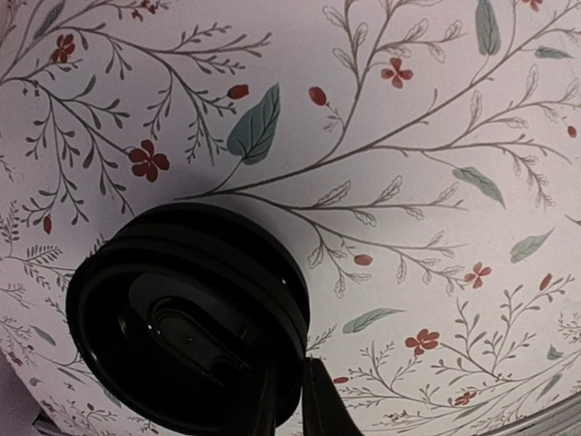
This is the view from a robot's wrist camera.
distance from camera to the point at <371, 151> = 12cm.
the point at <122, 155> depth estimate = 12cm.
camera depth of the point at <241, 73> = 11cm.
